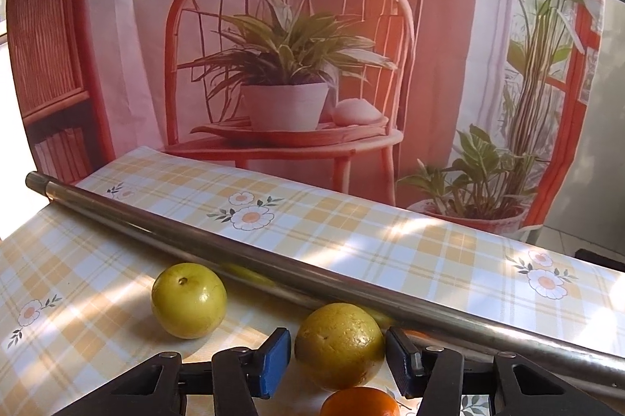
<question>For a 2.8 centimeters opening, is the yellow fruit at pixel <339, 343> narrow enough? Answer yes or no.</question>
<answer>no</answer>
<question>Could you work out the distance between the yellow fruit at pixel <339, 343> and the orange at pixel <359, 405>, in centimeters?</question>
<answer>That's roughly 2.9 centimeters.</answer>
